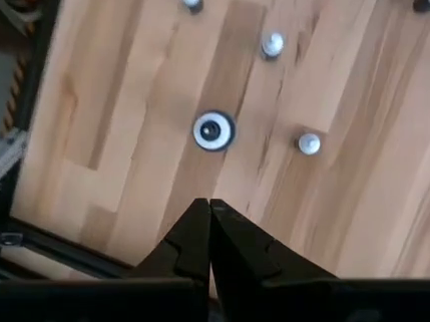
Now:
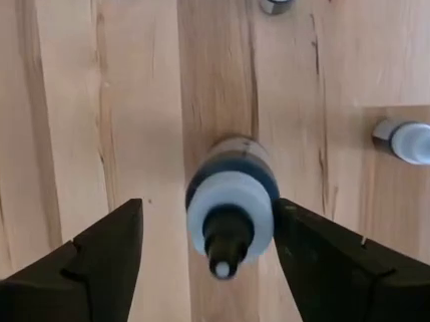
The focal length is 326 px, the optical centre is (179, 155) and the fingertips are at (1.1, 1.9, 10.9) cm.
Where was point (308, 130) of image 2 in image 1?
[263, 127]
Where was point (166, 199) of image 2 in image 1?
[176, 138]
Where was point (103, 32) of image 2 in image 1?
[175, 37]
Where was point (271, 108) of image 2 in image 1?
[248, 108]
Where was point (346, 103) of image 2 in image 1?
[287, 119]
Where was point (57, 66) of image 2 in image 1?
[142, 46]
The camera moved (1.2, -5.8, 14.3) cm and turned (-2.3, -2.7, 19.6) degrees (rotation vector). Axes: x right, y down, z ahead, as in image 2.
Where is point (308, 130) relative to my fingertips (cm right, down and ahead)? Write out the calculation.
In image 1: (263, 127)
Lens distortion: small
With the camera's turn undone = (263, 127) rotated by (2.3, 2.7, -19.6) degrees = (263, 84)
Shift in y = 84 − 130 = -46 px
Pixels from centre = 84 − 155 = -71 px
Depth = (focal length × move down − pixels from centre × move ahead) / shift = (326 × (-5.8) − (-71) × 14.3) / (-46) = (-1890.8 − (-1015.3)) / (-46) = -875.5 / (-46) = 19.0 cm
Right of the camera = (x − centre x) × depth / focal length = (308 − 179) × 19.0 / 326 = 7.5 cm
Down from the camera = (y − centre y) × depth / focal length = (130 − 155) × 19.0 / 326 = -1.5 cm
From the fingertips = (right, down, depth) − fingertips = (7.5, -1.5, 19.0) − (1.1, 1.9, 10.9) = (6.4, -3.4, 8.1) cm
Would the fingertips close on that exact spot? no
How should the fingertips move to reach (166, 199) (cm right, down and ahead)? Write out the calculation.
In image 1: (176, 138)
Lens distortion: small
With the camera's turn undone = (176, 138) rotated by (2.3, 2.7, -19.6) degrees = (183, 124)
Shift in y = 124 − 199 = -75 px
Pixels from centre = 124 − 155 = -31 px
Depth = (focal length × move down − pixels from centre × move ahead) / shift = (326 × (-5.8) − (-31) × 14.3) / (-75) = (-1890.8 − (-443.3)) / (-75) = -1447.5 / (-75) = 19.3 cm
Right of the camera = (x − centre x) × depth / focal length = (166 − 179) × 19.3 / 326 = -0.8 cm
Down from the camera = (y − centre y) × depth / focal length = (199 − 155) × 19.3 / 326 = 2.6 cm
From the fingertips = (right, down, depth) − fingertips = (-0.8, 2.6, 19.3) − (1.1, 1.9, 10.9) = (-1.9, 0.7, 8.4) cm
Would the fingertips close on that exact spot? no
